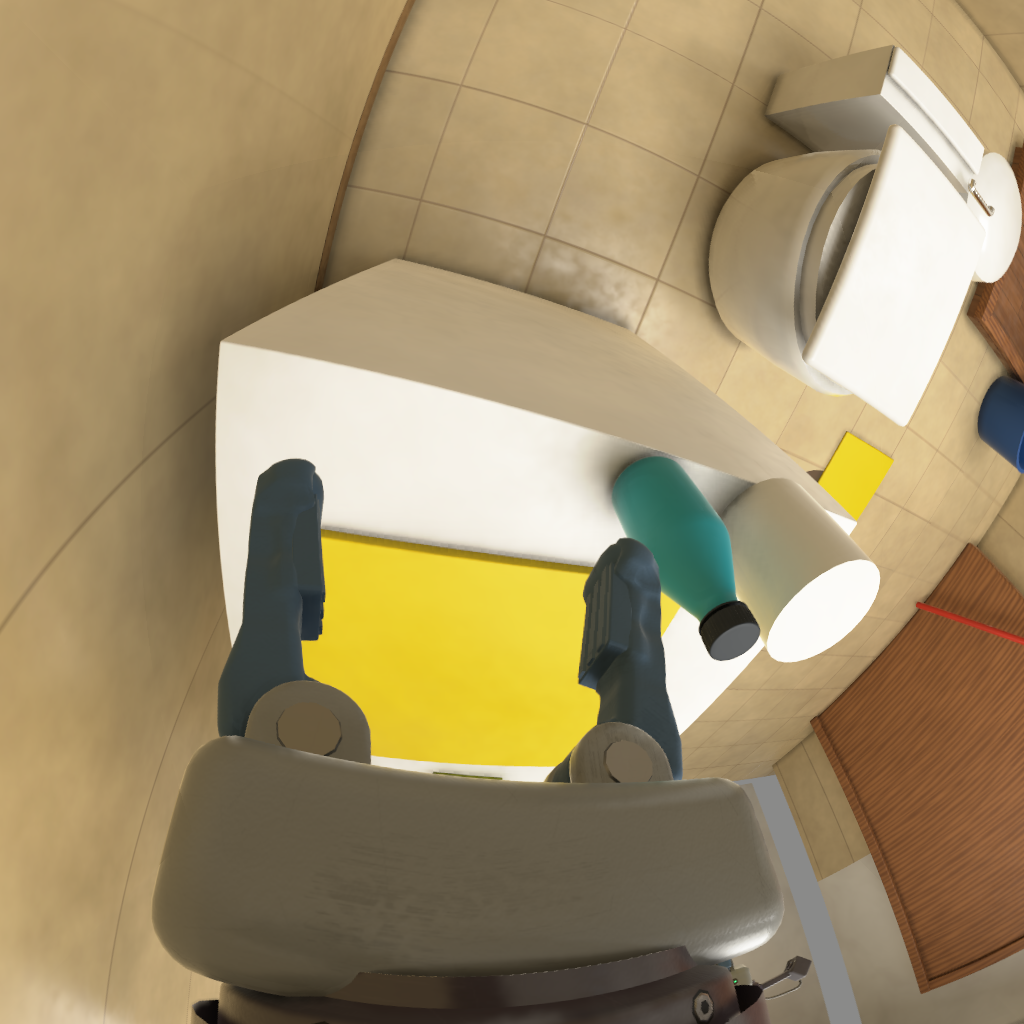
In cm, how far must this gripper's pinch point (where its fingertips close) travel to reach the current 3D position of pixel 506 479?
22.7

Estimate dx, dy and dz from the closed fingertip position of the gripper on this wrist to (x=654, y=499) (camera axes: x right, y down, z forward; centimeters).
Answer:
(10.7, -1.4, 18.0)

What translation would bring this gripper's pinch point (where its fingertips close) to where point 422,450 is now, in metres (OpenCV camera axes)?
(-0.051, -0.049, 0.206)

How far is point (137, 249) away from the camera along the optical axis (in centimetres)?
29.2

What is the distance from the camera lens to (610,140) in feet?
2.752

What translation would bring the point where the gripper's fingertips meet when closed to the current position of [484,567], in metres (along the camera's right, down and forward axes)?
(-0.009, 0.039, 0.255)

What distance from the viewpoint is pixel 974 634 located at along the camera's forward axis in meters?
1.601

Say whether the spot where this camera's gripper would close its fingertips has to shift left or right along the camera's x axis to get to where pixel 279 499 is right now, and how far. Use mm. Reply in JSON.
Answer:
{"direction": "left", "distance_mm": 37}

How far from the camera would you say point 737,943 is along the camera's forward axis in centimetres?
3.4

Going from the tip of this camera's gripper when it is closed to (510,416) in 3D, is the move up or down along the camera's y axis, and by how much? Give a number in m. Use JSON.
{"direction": "up", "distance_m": 0.071}

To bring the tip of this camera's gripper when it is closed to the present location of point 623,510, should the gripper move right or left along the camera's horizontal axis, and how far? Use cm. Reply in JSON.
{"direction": "right", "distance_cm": 9.2}

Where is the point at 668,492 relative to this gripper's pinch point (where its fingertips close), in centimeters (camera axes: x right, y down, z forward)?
(11.6, -1.8, 17.9)

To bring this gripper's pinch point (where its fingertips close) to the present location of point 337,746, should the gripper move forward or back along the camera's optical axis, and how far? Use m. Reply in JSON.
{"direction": "back", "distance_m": 0.066}

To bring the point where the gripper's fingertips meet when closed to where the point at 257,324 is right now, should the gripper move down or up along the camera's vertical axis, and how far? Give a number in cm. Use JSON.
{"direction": "up", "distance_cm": 15.2}

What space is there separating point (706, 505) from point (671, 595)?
65mm

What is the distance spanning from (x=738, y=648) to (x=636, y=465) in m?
0.156

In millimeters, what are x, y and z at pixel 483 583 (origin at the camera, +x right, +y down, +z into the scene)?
(-24, 59, 387)

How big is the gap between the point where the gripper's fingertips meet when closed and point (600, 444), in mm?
235

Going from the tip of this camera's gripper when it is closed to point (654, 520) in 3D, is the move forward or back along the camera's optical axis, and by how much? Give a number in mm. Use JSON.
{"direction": "forward", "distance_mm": 168}

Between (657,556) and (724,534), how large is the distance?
4.6cm
